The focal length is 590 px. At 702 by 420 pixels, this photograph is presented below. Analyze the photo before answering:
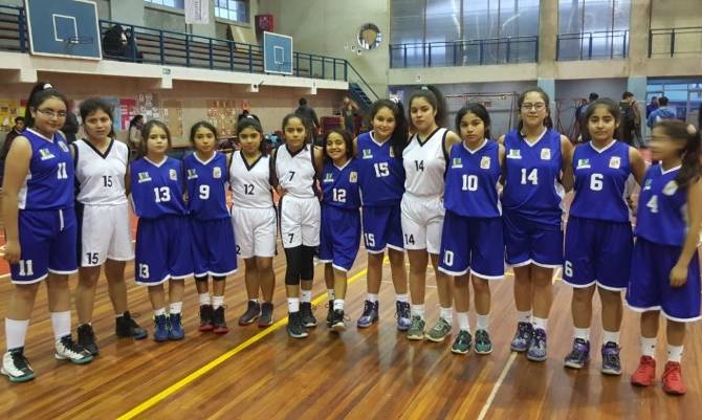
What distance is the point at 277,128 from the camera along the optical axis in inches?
795

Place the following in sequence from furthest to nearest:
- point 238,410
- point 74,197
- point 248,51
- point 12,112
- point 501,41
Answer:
point 501,41 > point 248,51 > point 12,112 > point 74,197 > point 238,410

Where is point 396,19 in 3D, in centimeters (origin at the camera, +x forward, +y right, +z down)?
(2334, 180, -755)

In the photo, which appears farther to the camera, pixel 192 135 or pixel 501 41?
pixel 501 41

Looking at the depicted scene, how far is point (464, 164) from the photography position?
3793mm

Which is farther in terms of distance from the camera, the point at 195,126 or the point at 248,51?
the point at 248,51

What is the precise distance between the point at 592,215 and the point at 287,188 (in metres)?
2.10

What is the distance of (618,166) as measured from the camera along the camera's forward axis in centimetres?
343

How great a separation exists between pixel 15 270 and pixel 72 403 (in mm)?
888

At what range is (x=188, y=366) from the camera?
3941 millimetres

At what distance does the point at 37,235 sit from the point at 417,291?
2529 mm

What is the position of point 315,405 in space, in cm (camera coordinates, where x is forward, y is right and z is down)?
(337, -20, 112)

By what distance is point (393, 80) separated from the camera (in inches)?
915

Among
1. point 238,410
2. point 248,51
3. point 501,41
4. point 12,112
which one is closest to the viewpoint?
point 238,410

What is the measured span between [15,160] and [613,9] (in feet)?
69.9

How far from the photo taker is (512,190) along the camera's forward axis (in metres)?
3.72

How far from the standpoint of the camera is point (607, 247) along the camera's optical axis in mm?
3479

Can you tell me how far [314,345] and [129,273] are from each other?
3.06 m

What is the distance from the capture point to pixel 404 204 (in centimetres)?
414

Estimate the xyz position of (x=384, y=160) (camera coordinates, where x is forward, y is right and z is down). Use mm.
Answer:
(4184, 234, -349)

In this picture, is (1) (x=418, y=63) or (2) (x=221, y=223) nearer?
(2) (x=221, y=223)

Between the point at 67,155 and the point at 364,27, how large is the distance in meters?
21.0

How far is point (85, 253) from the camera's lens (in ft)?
13.0
